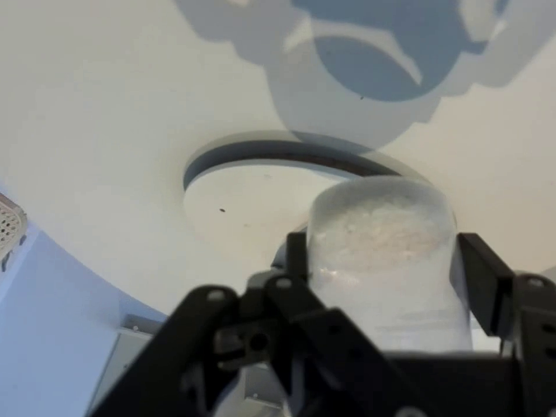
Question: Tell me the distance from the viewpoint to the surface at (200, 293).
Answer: 4.6 in

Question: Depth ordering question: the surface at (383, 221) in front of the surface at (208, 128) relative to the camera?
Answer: Yes

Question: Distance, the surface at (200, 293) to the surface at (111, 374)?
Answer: 88.2 in

